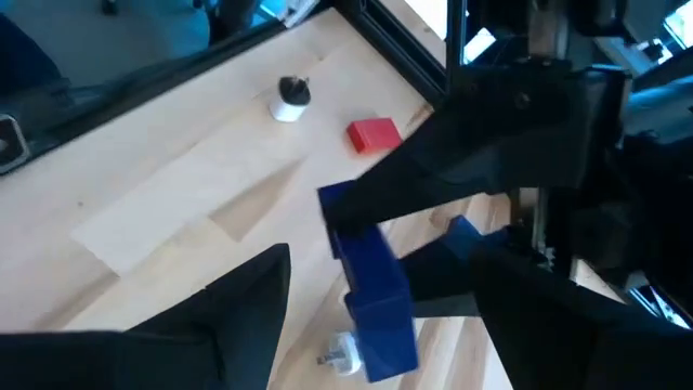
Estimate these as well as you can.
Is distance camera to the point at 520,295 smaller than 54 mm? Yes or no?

no

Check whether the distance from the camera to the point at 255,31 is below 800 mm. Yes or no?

yes

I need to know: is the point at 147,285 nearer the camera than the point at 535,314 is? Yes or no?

no

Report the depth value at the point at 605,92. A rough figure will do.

about 94 mm

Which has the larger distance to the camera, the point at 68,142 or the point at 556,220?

the point at 68,142

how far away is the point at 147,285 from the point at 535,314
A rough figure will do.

about 239 mm

